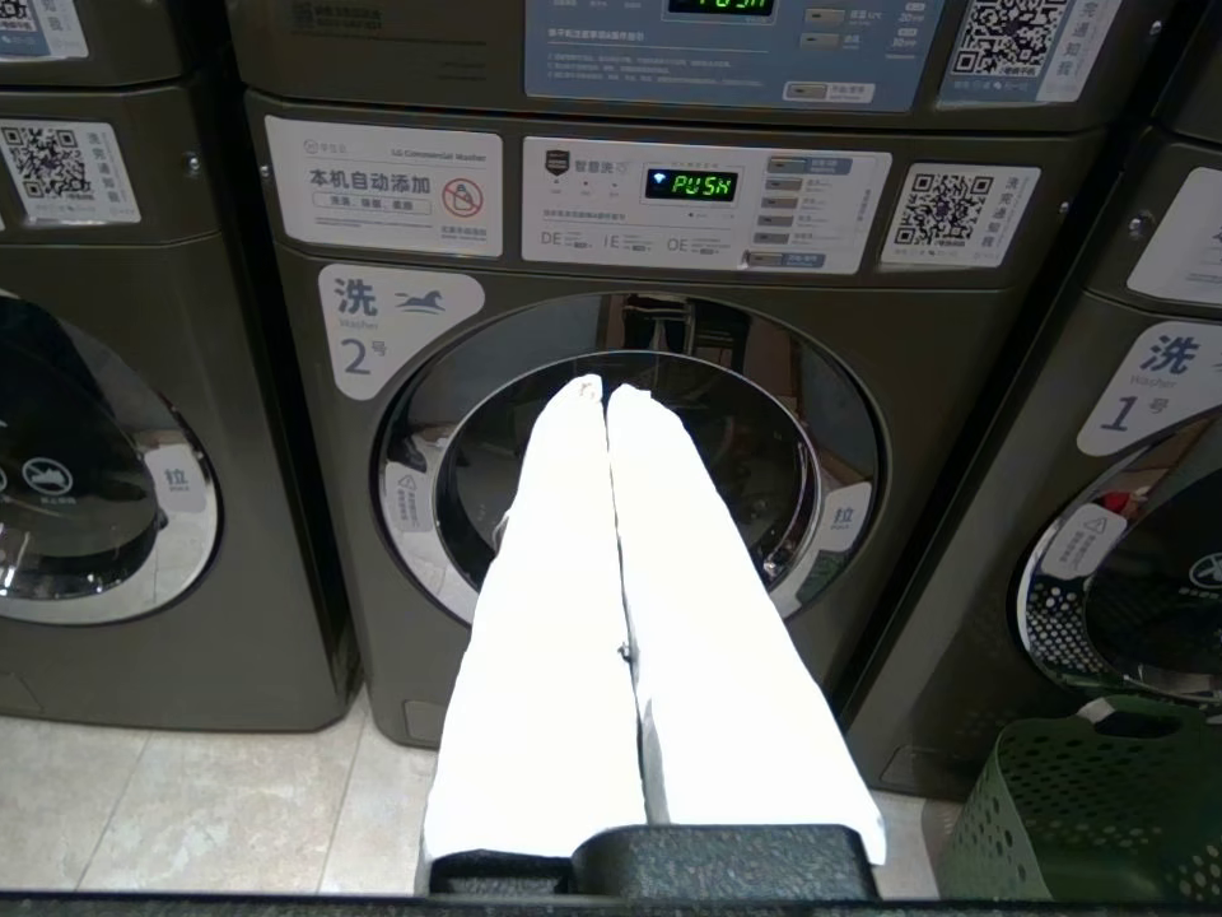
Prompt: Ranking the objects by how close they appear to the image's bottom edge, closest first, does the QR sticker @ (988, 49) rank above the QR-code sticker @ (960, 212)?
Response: no

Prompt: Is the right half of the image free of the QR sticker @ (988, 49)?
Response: no

